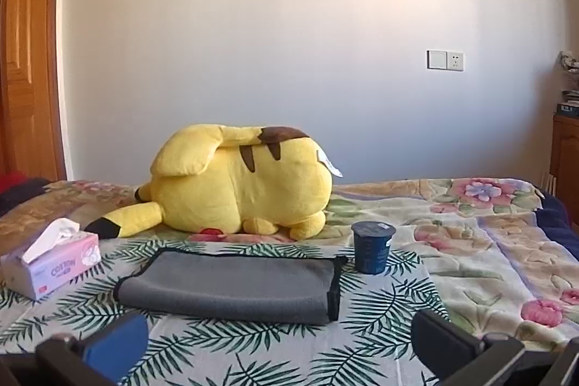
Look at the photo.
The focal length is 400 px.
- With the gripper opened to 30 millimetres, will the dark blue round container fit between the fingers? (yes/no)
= no
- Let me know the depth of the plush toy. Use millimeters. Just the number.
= 799
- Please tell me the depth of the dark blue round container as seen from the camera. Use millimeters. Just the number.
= 577
